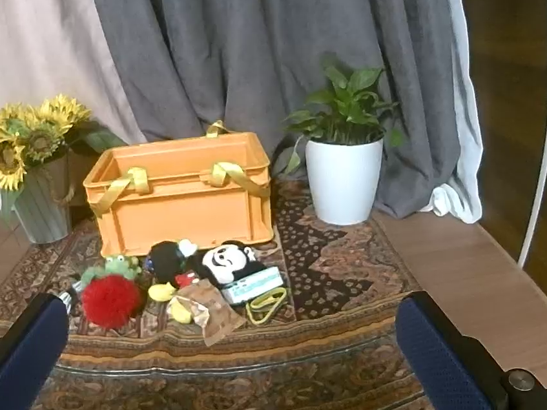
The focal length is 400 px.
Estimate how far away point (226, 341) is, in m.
0.456
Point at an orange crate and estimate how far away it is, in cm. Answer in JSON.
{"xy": [185, 197], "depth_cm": 61.0}
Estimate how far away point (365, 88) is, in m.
0.639
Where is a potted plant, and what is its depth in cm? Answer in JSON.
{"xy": [343, 174], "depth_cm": 63.9}
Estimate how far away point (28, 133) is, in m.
0.595
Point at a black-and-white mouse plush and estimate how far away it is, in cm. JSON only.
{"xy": [223, 261], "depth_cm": 54.1}
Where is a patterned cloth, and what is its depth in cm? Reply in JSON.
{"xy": [227, 387], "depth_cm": 38.6}
